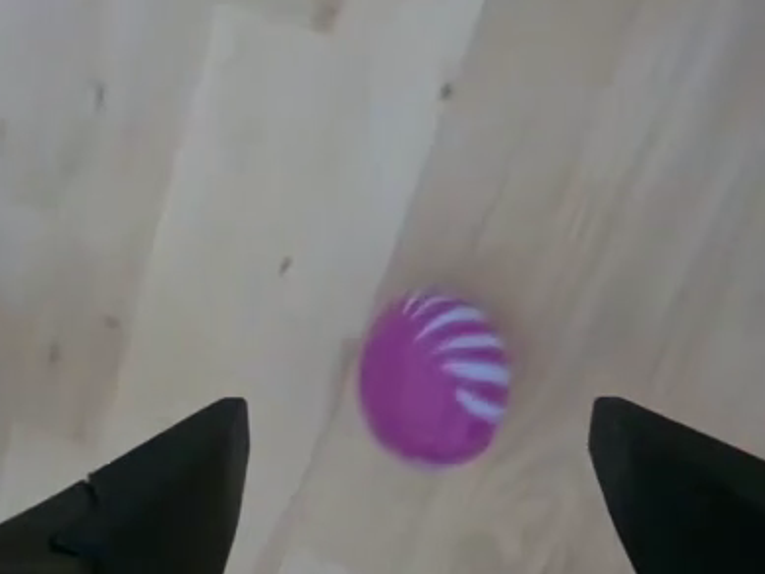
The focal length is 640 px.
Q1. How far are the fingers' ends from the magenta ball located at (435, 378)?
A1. 7.8 centimeters.

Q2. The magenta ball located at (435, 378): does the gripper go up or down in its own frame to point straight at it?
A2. Down.

